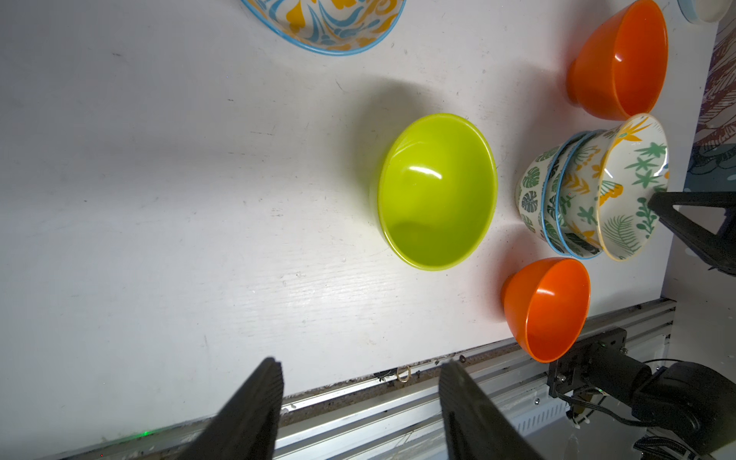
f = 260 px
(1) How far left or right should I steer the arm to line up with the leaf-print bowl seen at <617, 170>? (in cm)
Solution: Should be 25.9 centimeters right.
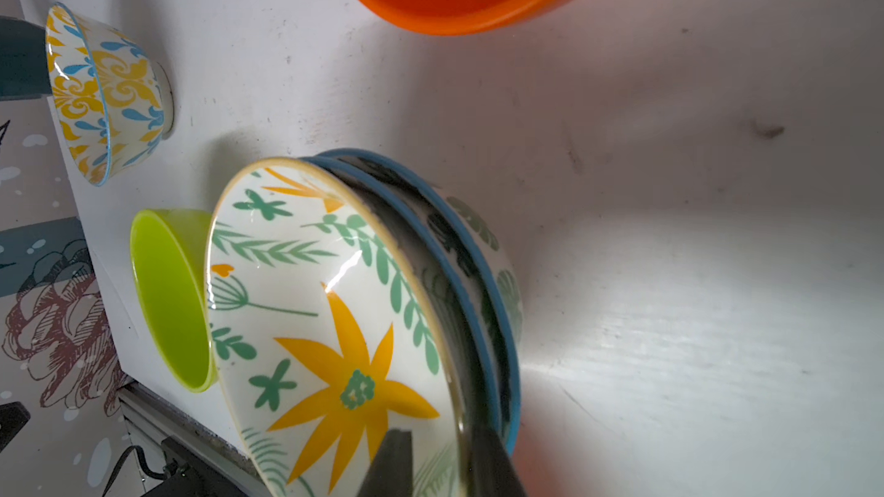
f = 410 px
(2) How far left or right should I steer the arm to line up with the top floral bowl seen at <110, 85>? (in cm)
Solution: Should be 21.8 centimeters left.
